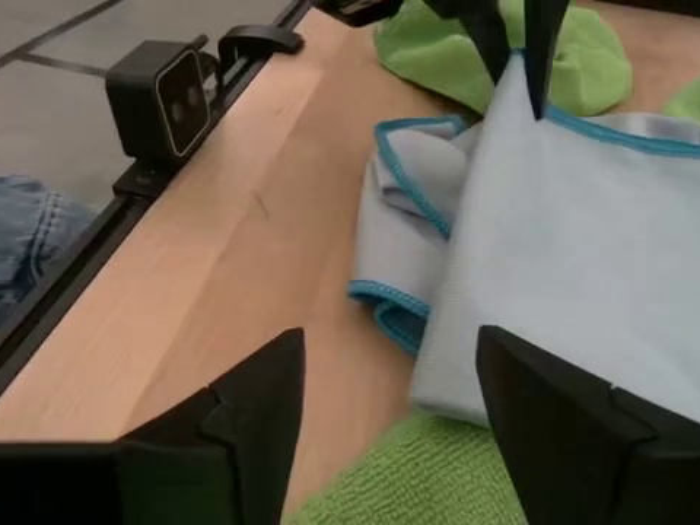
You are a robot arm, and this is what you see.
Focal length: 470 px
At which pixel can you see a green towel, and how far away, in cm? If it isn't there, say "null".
(438,474), 13.3 centimetres
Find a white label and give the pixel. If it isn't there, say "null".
null
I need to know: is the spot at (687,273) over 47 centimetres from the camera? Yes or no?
no
